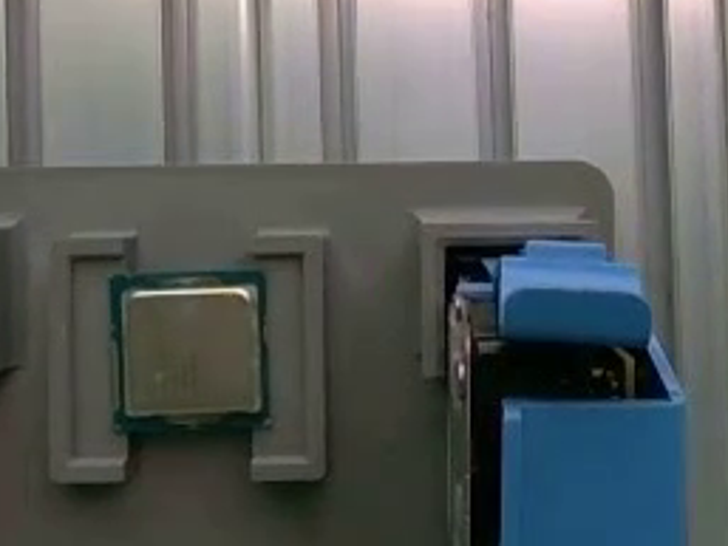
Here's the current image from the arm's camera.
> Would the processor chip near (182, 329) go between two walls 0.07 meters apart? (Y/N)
Y.
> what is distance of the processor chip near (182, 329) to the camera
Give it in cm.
About 26.1 centimeters.
